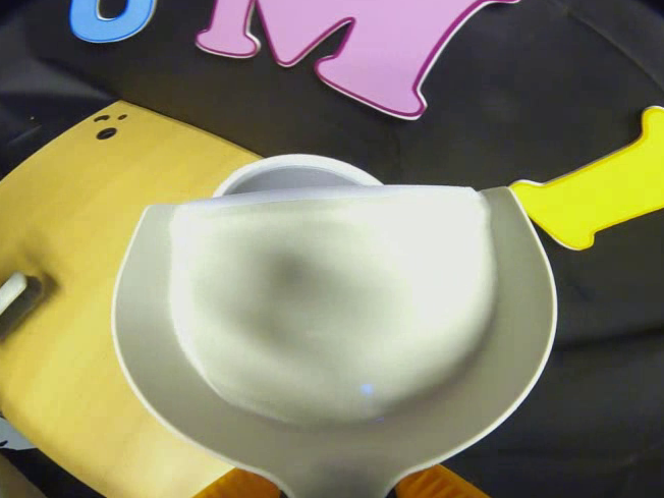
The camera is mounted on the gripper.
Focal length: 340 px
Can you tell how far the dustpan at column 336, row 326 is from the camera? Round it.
~16 cm
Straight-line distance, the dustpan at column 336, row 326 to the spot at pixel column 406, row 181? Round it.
~39 cm
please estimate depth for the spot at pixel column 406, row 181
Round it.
~49 cm
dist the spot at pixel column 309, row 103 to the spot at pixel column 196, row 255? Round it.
~36 cm
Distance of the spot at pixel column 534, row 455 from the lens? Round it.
~50 cm
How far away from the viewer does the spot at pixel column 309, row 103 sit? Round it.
~44 cm
